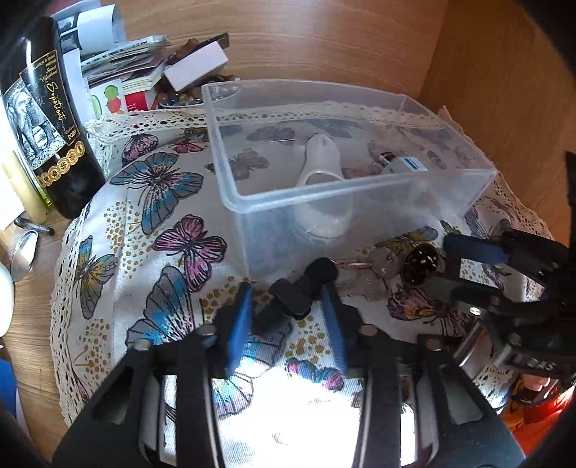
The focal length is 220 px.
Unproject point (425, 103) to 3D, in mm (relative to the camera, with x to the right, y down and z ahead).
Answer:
(312, -292, 366)

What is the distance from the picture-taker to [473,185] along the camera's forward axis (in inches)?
5.75

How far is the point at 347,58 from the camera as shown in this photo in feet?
0.940

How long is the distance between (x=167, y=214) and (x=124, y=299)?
7.1 centimetres

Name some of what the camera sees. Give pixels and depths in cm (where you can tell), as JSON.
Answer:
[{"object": "white charger", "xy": [405, 166], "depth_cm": 16.9}, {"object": "clear plastic bin", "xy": [360, 194]}, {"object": "spoon", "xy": [23, 248]}, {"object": "wine bottle", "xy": [47, 137]}]

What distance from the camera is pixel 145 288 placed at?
4.53 inches

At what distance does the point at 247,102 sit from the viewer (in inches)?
8.39

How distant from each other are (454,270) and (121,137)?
0.358 meters

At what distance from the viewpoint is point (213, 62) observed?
189 mm

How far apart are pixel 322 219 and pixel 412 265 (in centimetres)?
9.1

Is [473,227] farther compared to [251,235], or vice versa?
[473,227]

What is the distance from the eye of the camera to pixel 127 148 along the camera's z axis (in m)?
0.180

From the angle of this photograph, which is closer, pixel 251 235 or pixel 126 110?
pixel 251 235

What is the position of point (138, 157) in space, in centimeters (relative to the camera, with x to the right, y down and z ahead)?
(-15.4, -7.8, 18.1)

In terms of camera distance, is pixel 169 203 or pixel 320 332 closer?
pixel 320 332

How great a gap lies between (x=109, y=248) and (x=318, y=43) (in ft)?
1.266

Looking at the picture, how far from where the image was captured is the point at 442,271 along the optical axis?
0.152 metres

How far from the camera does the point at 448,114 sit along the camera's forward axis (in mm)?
308
